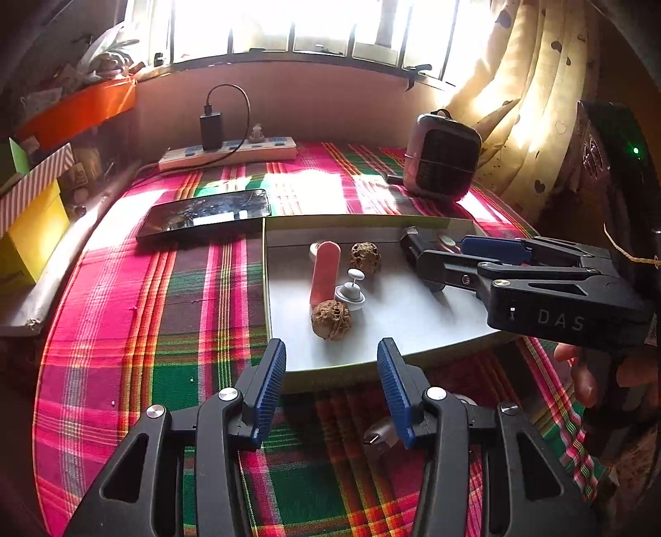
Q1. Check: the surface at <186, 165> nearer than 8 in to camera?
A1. no

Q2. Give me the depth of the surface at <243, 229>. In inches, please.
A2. 10.1 in

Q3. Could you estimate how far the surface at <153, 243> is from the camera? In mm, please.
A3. 229 mm

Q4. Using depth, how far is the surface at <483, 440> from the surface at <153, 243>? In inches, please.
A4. 12.3 in

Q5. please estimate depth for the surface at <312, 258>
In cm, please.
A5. 21.9 cm

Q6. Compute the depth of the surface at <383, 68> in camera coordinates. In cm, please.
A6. 45.7 cm

